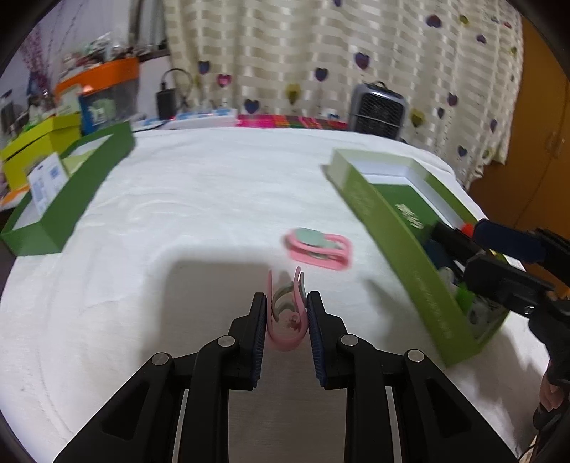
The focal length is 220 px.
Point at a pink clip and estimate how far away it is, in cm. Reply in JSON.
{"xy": [335, 259], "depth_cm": 16.7}
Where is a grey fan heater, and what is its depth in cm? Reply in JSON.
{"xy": [378, 110], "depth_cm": 33.8}
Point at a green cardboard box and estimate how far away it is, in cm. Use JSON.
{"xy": [361, 188], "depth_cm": 19.5}
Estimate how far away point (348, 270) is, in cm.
16.5
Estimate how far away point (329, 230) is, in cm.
19.3
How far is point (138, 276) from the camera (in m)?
0.137
